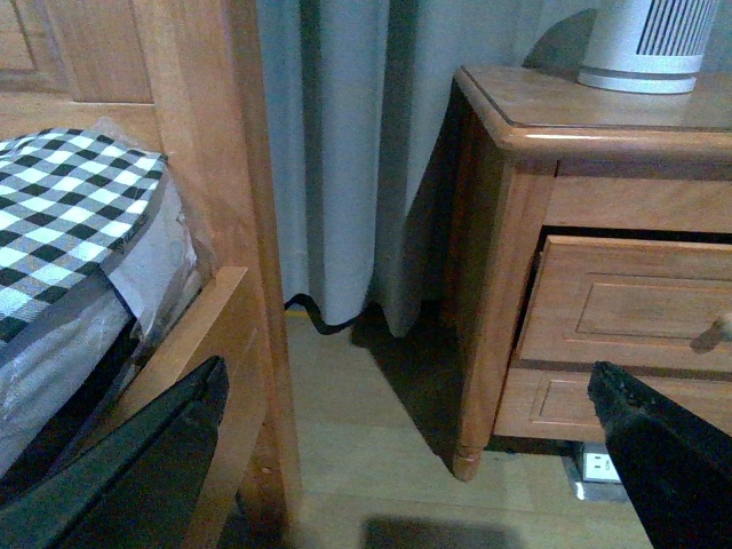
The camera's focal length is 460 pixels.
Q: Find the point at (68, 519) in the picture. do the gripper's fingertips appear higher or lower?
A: Higher.
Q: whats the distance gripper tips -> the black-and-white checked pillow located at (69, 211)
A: 22.5 centimeters.
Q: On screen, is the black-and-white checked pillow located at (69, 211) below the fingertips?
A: No.
